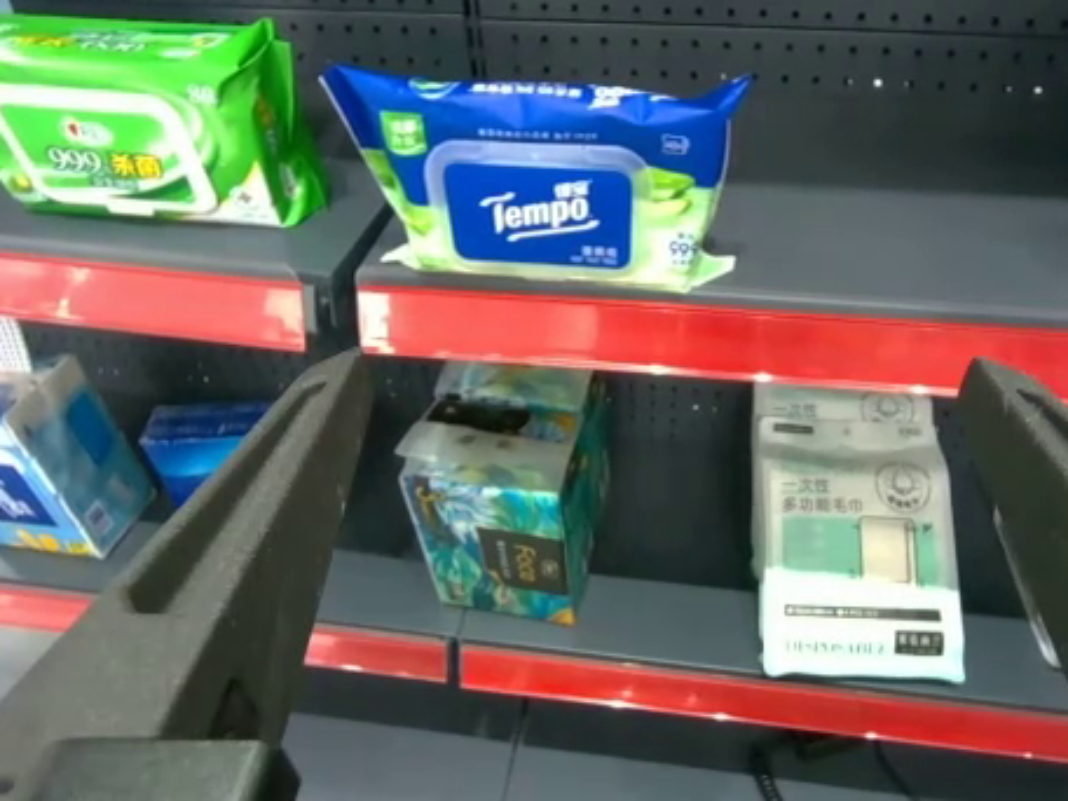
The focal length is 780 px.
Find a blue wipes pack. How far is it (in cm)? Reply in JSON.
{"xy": [549, 179], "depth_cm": 37.9}
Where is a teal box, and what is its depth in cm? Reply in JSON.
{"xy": [12, 439], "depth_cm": 65.0}
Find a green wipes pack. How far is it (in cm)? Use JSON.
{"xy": [127, 118], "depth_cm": 41.5}
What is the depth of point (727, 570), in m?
0.76
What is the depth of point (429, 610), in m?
0.71
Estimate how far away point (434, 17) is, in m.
0.62
